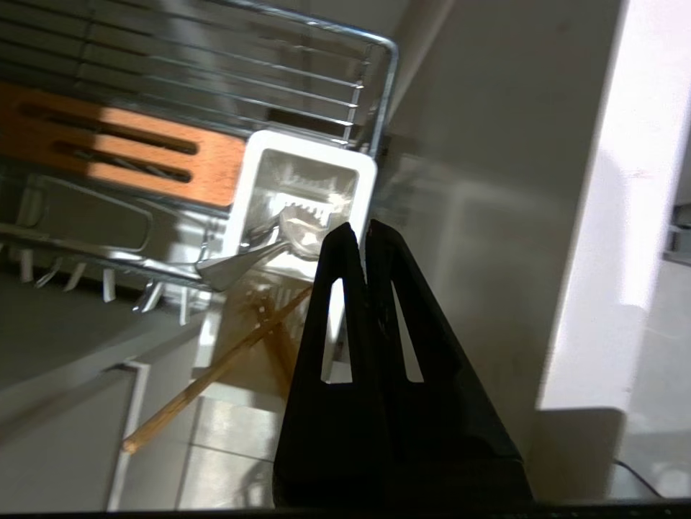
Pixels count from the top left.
Of the spot at column 110, row 445 and the spot at column 42, row 119, the camera is closer to the spot at column 42, row 119.
In this image, the depth of the spot at column 160, row 486 is roughly 63.6 cm.
The depth of the spot at column 211, row 491 is 87.7 cm.
The spot at column 245, row 439 has a depth from the camera of 88.1 cm.
